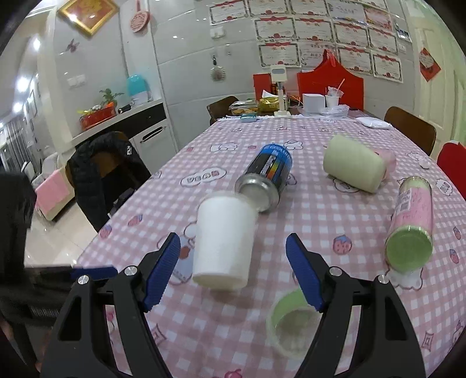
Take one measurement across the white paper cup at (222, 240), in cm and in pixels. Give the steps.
Real span ≈ 5.5 cm
Endpoints: (196, 236), (252, 245)
Span in the image = √((252 - 196)² + (245 - 236)²) = 57 px
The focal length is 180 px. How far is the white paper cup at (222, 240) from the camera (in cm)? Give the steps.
Distance from the camera = focal length × real span / span in the image = 180 × 5.5 / 57 = 17.4 cm
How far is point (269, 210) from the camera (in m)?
0.259
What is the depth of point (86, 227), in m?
1.389
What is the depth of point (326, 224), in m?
0.218
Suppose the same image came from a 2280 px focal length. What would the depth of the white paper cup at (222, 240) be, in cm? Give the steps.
Distance from the camera = focal length × real span / span in the image = 2280 × 5.5 / 57 = 220.0 cm
